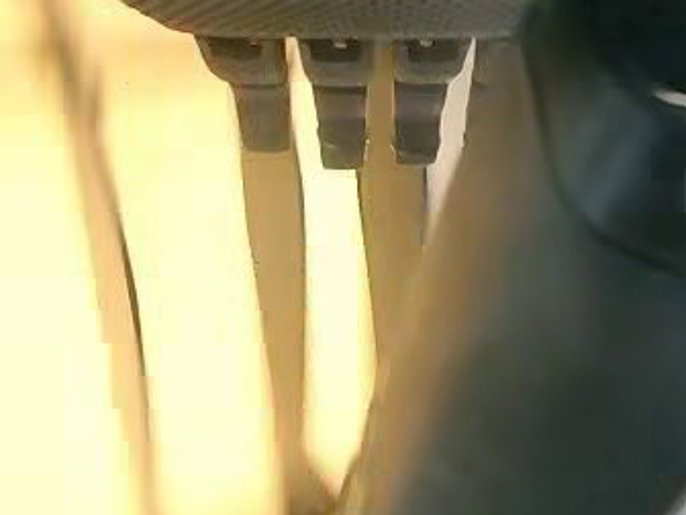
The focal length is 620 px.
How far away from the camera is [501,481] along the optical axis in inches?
2.73

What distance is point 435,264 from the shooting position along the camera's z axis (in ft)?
0.215

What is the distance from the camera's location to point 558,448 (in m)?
0.064

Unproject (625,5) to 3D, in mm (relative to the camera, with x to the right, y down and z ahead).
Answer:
(22, -20, 45)

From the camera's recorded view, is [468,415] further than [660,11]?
Yes

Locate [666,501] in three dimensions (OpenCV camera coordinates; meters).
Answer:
(0.036, 0.027, 0.068)

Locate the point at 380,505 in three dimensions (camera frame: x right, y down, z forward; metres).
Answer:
(0.005, 0.032, 0.083)

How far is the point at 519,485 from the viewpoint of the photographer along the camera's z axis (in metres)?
0.069

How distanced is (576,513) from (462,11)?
2.32 inches

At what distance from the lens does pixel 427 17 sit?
0.074 m

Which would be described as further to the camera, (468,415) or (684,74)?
(468,415)

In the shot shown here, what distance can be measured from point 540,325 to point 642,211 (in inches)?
0.59

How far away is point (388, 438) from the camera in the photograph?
0.078 meters

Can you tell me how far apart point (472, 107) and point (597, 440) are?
38 millimetres

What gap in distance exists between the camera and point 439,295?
64 mm

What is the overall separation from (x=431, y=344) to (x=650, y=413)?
0.023 m

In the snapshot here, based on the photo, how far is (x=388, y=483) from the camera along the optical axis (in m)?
0.080

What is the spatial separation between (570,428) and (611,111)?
1.29 inches

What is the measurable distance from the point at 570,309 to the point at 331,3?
45mm

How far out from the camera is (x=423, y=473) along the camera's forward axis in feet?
0.246
